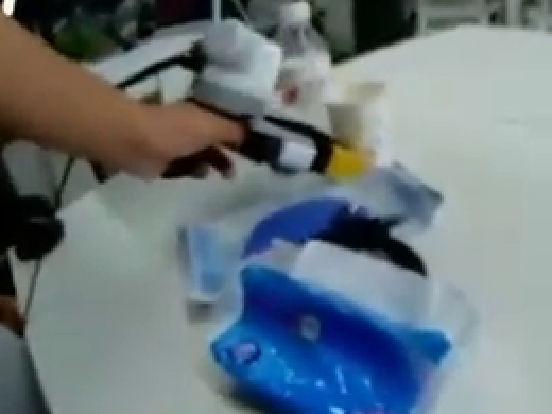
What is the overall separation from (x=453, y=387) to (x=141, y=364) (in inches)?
8.86

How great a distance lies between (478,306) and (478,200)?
0.133 metres

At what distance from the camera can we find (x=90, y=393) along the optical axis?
0.307 metres

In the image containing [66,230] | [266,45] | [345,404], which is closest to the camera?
[345,404]

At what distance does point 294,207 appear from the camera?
1.363ft

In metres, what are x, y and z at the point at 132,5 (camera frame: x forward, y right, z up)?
(5.269, -2.053, 2.555)

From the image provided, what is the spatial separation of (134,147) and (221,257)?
4.62 inches

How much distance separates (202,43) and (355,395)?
11.61 inches

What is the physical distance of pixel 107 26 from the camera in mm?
5213

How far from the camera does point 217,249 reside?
0.391 meters

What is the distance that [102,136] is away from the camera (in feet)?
1.104

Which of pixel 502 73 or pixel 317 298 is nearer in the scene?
pixel 317 298

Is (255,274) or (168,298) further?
(168,298)

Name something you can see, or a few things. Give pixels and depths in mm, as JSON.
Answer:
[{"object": "packet", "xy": [230, 245], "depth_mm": 397}, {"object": "pouch", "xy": [338, 338], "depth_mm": 241}]

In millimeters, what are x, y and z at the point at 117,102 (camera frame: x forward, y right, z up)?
(340, -131, 82)

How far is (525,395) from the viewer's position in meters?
0.197

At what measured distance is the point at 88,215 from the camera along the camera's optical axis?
602mm

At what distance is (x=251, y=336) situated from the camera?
0.866 ft
